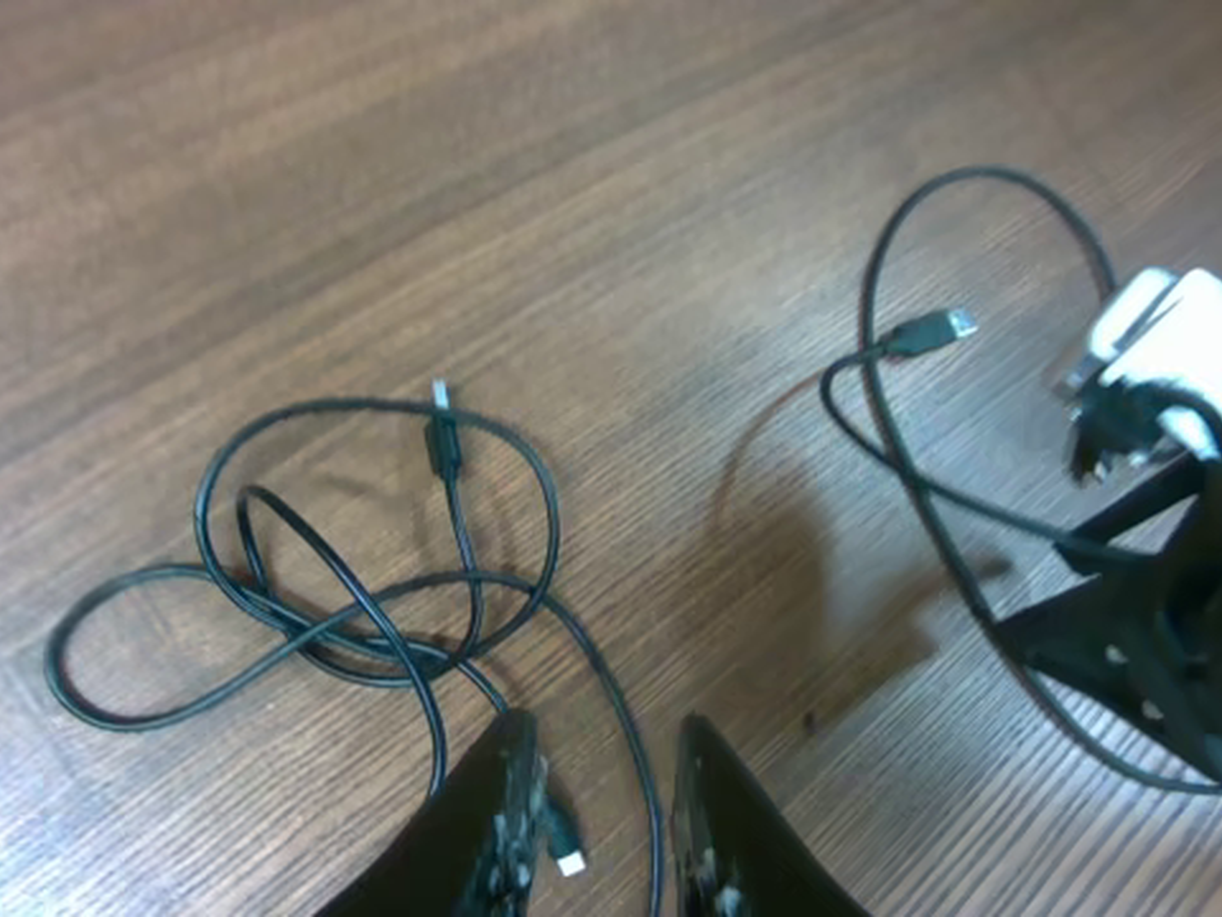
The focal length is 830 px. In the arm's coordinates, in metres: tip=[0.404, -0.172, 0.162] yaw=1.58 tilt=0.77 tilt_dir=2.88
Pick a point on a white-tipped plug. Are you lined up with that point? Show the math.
White-tipped plug: at (568, 862)
Where the gripper would land if lowered vertically: (470, 716)
Error right in the image ≈ 0.032 m
Error up in the image ≈ -0.042 m
Image right, in the arm's axes = (cos(yaw), sin(yaw)) = (cos(1.58), sin(1.58)) = (-0.009, 1.000)
Image up, in the arm's axes = (-sin(yaw), cos(yaw)) = (-1.000, -0.009)
Move = error right · image right + error up · image up = 0.032 · (-0.009, 1.000) + (-0.042) · (-1.000, -0.009) = (0.042, 0.032) m
Target = tip + move = (0.404, -0.172) + (0.042, 0.032) = (0.446, -0.140) m
Length of the move = √(0.042² + 0.032²) = 0.053 m
Lined up (within 0.02 m)? 0.053 ≥ 0.02, so no
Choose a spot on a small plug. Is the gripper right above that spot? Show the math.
Small plug: at (444, 457)
Where the gripper would land if lowered vertically: (470, 716)
Error right in the image ≈ -0.014 m
Error up in the image ≈ 0.079 m
Image right, in the arm's axes = (cos(yaw), sin(yaw)) = (cos(1.58), sin(1.58)) = (-0.009, 1.000)
Image up, in the arm's axes = (-sin(yaw), cos(yaw)) = (-1.000, -0.009)
Move = error right · image right + error up · image up = -0.014 · (-0.009, 1.000) + 0.079 · (-1.000, -0.009) = (-0.079, -0.015) m
Target = tip + move = (0.404, -0.172) + (-0.079, -0.015) = (0.325, -0.187) m
Length of the move = √((-0.079)² + (-0.015)²) = 0.080 m
Lined up (within 0.02 m)? 0.080 ≥ 0.02, so no
